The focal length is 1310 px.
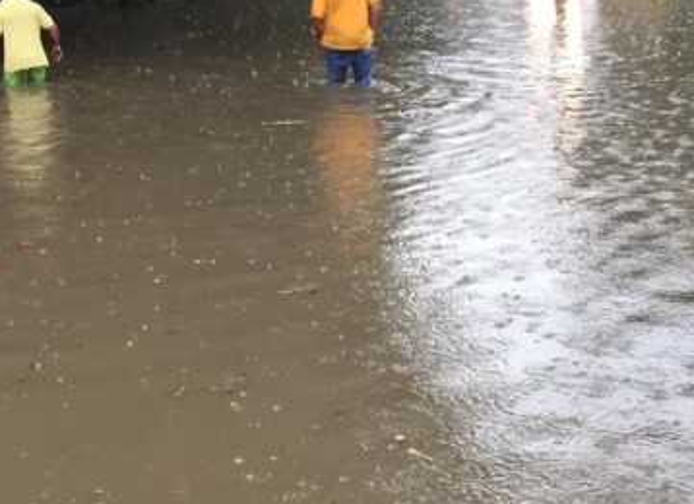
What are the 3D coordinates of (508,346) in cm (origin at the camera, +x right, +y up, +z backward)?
(73, -42, -589)

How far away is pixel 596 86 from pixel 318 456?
31.4 ft

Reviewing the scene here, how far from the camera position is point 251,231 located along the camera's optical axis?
25.8 ft

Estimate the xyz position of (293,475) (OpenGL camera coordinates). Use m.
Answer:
(-0.18, -0.78, -4.64)

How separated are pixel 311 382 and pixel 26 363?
126 cm

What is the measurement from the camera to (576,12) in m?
21.8

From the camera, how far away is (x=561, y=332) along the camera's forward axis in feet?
19.8

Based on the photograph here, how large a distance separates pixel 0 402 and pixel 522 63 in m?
11.2

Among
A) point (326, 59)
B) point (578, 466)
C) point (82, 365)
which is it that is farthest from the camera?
point (326, 59)

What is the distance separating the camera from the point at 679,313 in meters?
6.24

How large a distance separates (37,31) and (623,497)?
10.3 m

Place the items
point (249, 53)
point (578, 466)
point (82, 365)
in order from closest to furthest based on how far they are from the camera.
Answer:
point (578, 466), point (82, 365), point (249, 53)

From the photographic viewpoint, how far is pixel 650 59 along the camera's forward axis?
15704 millimetres

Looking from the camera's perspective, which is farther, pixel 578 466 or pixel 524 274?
pixel 524 274

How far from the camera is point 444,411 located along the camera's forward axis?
5.17 metres

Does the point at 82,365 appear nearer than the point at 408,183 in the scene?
Yes

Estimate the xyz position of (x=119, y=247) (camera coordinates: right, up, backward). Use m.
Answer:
(-1.28, 0.03, -7.55)

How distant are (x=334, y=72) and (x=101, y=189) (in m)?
4.77

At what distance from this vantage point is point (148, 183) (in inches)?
359

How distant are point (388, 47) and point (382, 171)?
27.5 ft

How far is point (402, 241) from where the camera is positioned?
760cm

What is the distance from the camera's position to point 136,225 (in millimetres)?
8004

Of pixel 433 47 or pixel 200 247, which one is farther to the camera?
pixel 433 47
